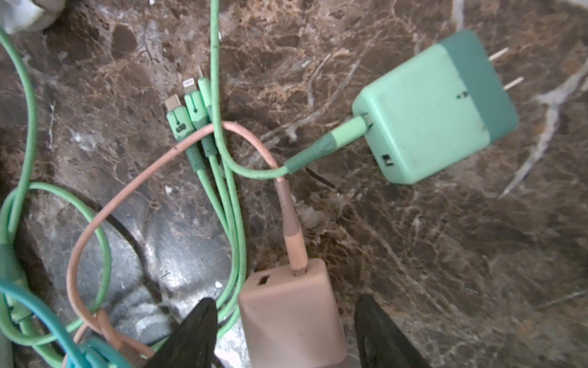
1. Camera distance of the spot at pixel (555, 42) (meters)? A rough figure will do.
0.11 meters
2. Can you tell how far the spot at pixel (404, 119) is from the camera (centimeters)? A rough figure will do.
9 centimeters
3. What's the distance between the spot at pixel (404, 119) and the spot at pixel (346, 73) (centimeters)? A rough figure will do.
4 centimeters
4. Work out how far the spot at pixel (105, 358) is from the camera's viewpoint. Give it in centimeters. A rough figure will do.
10 centimeters
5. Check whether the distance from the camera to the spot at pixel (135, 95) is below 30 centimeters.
Yes
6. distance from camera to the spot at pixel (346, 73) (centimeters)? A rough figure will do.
11 centimeters
